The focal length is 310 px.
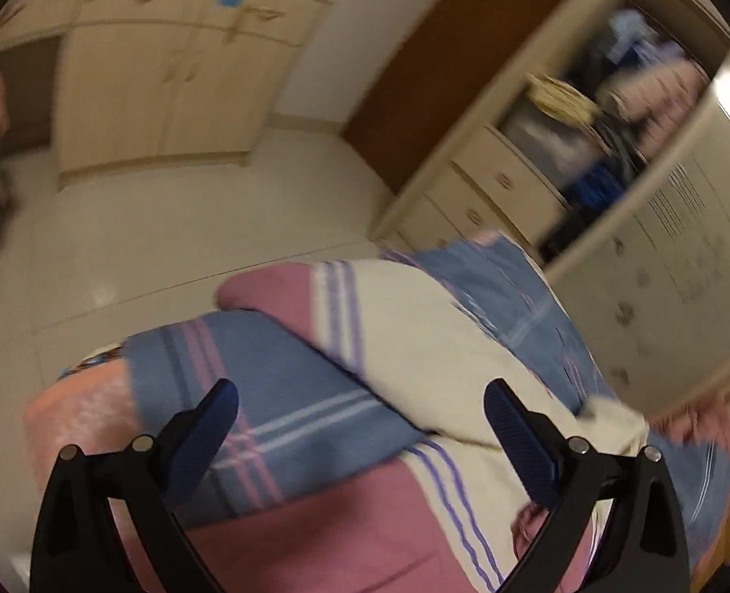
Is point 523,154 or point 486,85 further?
point 486,85

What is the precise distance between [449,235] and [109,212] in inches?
50.51

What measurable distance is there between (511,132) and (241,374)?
3.879 feet

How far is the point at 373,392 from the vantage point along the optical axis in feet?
0.907

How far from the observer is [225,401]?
0.095 m

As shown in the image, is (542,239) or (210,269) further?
(542,239)

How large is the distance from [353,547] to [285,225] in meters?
1.106

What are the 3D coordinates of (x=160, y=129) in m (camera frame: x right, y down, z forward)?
(-0.696, -0.573, 0.755)

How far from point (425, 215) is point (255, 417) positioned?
1.190 meters

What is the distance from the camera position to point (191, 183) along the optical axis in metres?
0.968

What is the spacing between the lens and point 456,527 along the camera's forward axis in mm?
199

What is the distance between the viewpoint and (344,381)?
10.73 inches

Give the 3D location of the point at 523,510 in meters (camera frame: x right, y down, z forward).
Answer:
(0.187, 0.250, 0.254)

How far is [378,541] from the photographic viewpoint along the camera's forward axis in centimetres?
16.2

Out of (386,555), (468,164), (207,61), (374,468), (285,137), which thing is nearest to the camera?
(386,555)

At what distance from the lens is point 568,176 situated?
2.788 ft

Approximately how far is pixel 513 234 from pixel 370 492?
1.079 meters

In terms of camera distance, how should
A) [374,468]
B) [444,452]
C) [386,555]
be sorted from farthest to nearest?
[444,452], [374,468], [386,555]

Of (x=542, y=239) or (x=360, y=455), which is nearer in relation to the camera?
(x=360, y=455)

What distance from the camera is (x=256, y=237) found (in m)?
1.005

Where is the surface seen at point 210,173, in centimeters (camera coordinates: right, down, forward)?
(-62.7, -50.2, 105.6)

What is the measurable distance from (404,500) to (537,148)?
1155 mm

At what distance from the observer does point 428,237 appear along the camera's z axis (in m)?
1.276
